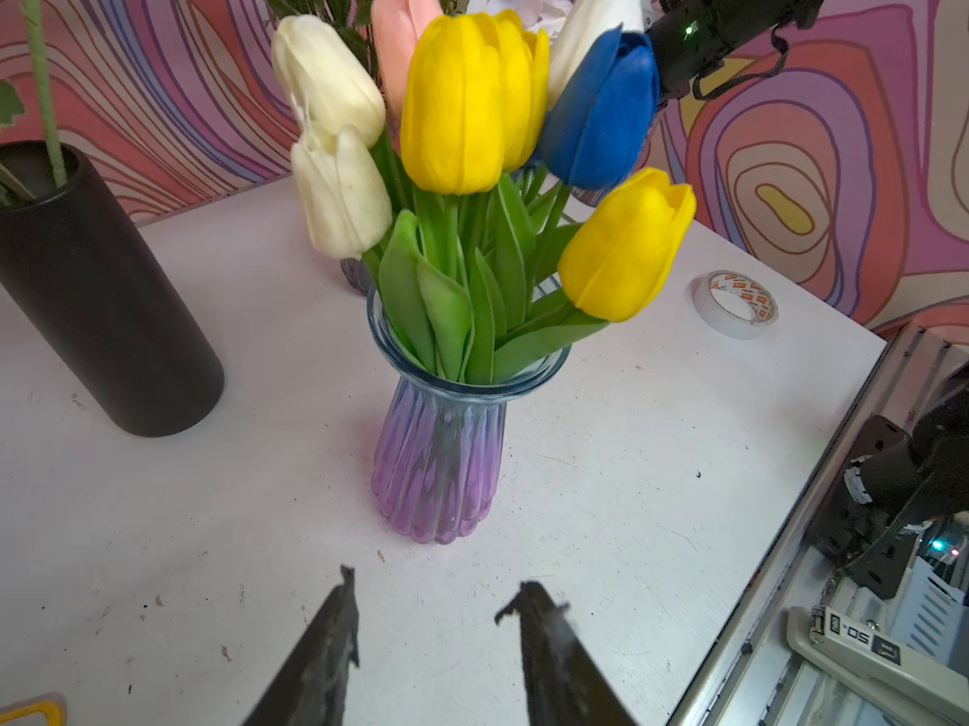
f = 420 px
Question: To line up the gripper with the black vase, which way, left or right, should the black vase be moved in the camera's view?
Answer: right

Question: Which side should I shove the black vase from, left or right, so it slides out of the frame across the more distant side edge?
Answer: left

